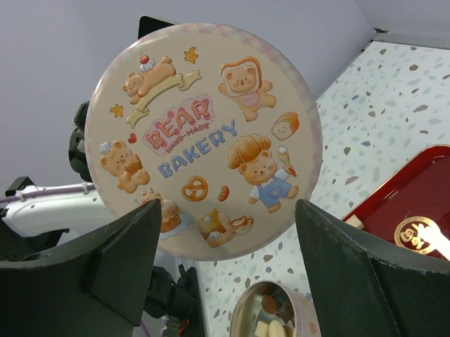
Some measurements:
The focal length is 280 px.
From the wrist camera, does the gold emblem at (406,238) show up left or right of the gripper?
Pretty sure it's right.
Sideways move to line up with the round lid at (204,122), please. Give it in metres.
Best guess: 0.012 m left.
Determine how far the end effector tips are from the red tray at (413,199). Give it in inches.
I estimate 14.5 in.
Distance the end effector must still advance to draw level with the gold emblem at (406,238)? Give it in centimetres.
I'd say 9.1 cm.
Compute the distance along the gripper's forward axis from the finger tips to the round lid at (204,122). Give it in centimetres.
That'd be 3.1 cm.
